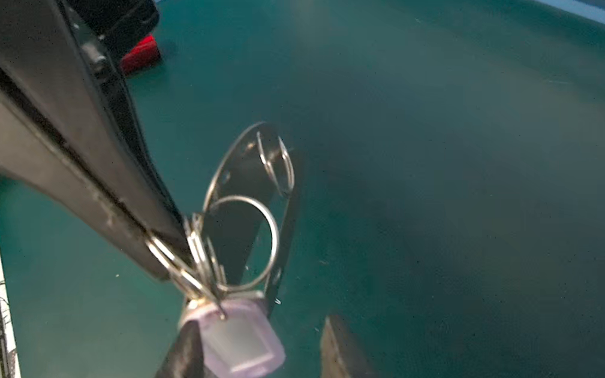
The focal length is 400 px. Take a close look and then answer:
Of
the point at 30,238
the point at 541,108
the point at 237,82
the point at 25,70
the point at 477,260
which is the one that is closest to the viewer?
the point at 25,70

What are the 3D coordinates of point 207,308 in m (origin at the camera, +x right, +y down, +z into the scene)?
(-0.024, 0.026, 0.104)

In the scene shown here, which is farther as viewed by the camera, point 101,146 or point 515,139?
point 515,139

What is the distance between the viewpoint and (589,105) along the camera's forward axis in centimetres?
44.9

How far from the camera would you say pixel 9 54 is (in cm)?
8.4

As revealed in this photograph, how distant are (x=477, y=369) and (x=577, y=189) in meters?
0.185

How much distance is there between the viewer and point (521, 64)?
49.3 cm

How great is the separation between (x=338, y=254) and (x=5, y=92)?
0.318m

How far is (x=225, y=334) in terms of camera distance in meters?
0.106

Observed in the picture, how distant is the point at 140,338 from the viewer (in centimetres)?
35.2

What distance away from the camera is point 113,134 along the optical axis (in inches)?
3.74

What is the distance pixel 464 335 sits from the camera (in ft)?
1.115

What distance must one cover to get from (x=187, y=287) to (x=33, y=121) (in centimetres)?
5.4

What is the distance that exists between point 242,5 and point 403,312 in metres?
0.504

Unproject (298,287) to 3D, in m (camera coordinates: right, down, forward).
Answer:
(-0.006, 0.074, 0.366)

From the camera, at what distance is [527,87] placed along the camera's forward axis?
0.471 metres

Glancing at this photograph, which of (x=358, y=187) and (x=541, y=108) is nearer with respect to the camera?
(x=358, y=187)

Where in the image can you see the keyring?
[235, 345]
